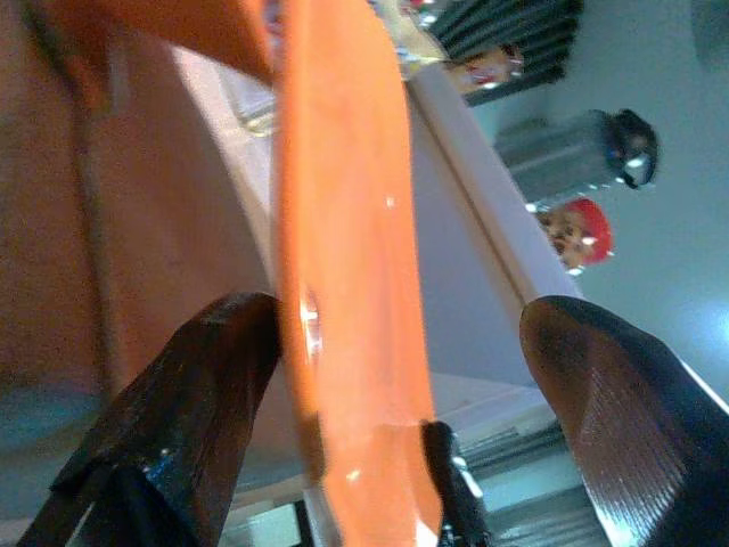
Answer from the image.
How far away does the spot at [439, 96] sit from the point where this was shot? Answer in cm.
55.9 cm
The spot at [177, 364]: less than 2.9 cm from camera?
nope
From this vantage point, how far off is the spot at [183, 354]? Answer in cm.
6.8 cm
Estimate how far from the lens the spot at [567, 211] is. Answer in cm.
68.3 cm
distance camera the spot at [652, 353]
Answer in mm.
68 mm
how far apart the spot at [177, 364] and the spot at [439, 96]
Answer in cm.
55.7 cm
